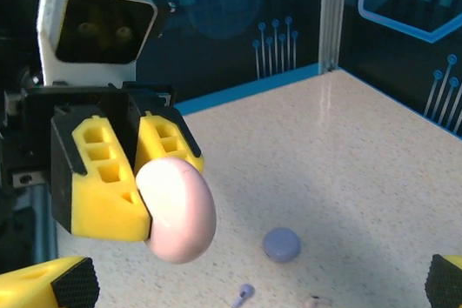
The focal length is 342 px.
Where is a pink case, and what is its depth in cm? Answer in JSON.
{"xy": [175, 208], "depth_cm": 14.4}
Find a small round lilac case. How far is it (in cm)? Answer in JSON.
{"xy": [281, 245], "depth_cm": 45.4}
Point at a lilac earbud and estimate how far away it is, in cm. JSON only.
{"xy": [244, 295], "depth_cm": 41.2}
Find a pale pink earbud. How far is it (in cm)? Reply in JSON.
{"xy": [311, 304], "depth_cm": 39.9}
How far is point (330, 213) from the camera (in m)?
0.517
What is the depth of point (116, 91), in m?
0.196
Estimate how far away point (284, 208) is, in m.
0.530
